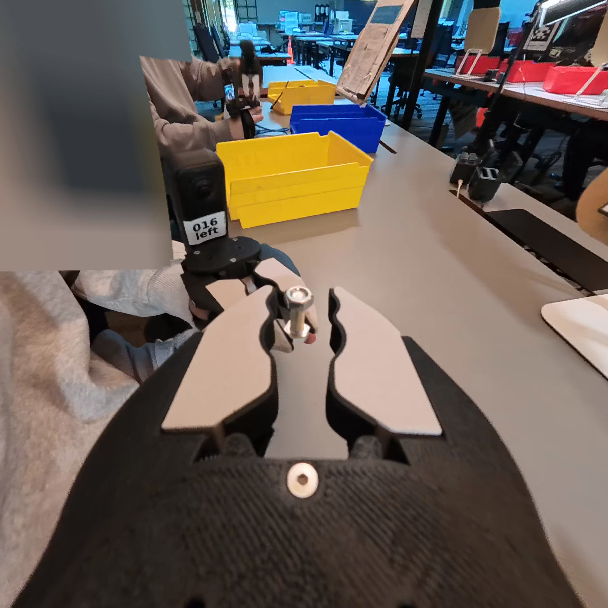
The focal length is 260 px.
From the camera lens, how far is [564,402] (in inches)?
11.17

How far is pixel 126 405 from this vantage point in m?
0.07

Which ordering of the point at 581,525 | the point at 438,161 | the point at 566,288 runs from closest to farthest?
the point at 581,525, the point at 566,288, the point at 438,161

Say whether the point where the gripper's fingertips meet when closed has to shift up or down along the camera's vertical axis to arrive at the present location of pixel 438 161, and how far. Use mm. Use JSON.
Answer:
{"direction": "up", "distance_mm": 432}

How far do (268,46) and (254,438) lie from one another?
16.325 feet

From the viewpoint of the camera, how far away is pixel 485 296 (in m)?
0.40

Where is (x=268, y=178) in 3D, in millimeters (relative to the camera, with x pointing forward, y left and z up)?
(452, 63, 223)

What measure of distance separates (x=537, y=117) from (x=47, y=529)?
2.52 meters

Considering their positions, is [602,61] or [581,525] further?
[602,61]

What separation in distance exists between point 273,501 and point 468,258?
0.52m

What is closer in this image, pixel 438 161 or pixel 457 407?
pixel 457 407

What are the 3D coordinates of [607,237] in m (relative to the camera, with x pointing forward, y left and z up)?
(0.278, -0.330, 0.073)

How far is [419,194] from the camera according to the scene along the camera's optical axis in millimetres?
629

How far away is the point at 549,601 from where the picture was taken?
0.04 meters

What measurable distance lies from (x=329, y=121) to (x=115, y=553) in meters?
0.94

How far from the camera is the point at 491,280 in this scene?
0.42 metres

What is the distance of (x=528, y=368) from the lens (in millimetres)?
312

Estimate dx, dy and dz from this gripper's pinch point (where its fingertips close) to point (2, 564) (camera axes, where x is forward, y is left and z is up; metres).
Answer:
(0.022, 0.198, -0.178)

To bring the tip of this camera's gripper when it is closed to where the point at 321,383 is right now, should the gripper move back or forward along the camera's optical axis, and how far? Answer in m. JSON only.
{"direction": "forward", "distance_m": 0.153}

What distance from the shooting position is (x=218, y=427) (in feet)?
0.21

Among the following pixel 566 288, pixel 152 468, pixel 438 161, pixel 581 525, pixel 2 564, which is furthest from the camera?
pixel 438 161

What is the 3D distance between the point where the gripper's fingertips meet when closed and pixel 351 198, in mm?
470

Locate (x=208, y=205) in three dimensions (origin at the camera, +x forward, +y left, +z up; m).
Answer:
(0.225, 0.084, 0.087)

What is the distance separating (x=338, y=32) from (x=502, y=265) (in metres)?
6.66

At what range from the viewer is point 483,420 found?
0.07 meters

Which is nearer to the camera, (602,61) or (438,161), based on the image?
(438,161)

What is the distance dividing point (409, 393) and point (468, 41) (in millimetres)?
3120
